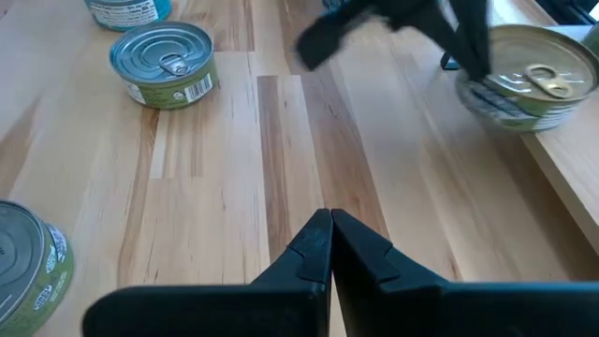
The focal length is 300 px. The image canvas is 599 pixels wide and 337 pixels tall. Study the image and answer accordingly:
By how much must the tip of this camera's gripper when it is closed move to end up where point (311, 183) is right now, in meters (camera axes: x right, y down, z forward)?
(-0.006, -0.008, 0.133)

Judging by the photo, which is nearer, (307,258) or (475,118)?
(307,258)

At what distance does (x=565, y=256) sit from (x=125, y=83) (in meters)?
0.372

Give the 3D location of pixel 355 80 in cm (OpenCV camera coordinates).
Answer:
(5.0, -9.1, 31.2)

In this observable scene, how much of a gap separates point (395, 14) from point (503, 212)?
17.6 cm

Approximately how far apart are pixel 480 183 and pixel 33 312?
0.316m

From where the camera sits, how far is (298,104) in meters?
0.287

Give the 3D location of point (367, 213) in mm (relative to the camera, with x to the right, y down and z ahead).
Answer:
(47, 33, 231)

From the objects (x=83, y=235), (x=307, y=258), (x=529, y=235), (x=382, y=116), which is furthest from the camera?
(x=382, y=116)

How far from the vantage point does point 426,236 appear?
0.225 metres

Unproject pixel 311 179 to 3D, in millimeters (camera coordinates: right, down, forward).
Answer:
(4, 8, 244)

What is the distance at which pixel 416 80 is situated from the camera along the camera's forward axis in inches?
12.65

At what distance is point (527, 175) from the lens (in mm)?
264

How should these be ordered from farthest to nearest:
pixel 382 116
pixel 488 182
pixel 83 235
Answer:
pixel 382 116 → pixel 488 182 → pixel 83 235

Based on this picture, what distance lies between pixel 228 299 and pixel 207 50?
0.273 m

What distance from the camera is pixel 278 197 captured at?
0.232 meters

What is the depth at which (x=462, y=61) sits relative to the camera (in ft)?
0.647

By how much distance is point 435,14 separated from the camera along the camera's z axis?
17.7 cm

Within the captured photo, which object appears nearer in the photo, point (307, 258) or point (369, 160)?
point (307, 258)

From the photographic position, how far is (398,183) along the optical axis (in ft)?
0.814

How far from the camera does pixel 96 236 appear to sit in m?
0.204

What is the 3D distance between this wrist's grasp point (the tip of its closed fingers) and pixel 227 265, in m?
0.121

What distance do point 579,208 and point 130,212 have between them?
0.308 metres

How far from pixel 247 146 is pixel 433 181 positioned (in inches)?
6.23

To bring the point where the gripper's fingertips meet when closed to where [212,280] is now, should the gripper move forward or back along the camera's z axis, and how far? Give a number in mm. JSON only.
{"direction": "forward", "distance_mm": 87}

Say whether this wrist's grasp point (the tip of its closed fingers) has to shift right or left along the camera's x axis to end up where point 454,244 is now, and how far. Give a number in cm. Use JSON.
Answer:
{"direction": "right", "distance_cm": 9.9}

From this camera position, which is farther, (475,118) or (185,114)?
(475,118)
